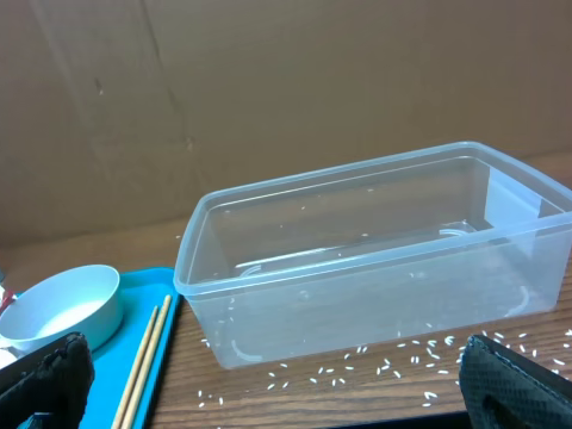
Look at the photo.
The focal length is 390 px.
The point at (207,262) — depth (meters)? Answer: About 0.381 meters
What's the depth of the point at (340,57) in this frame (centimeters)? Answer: About 54.3 centimeters
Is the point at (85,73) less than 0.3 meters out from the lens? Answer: No
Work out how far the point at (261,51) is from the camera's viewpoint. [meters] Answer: About 0.538 meters
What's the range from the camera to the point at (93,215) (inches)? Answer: About 25.8 inches
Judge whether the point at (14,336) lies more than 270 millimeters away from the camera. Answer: Yes
